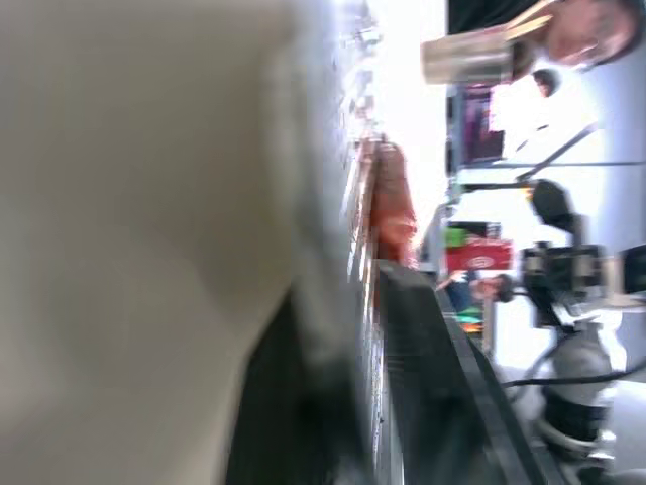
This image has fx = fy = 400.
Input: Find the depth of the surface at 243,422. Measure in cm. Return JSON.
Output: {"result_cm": 6}
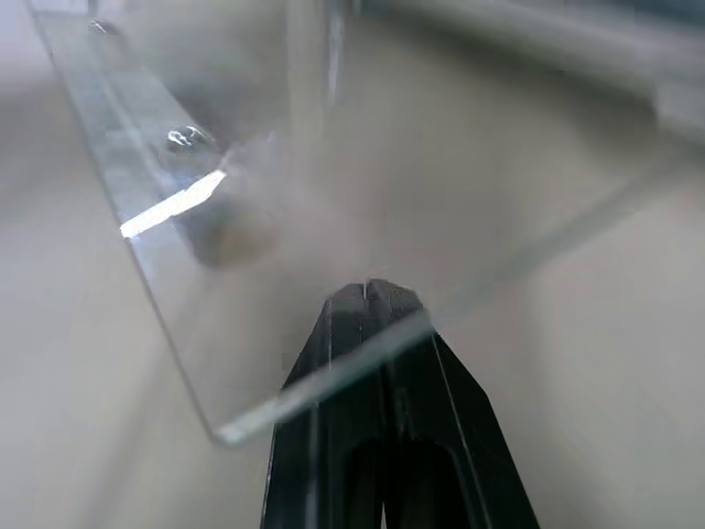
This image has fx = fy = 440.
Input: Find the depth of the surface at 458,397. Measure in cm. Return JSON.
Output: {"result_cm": 6}
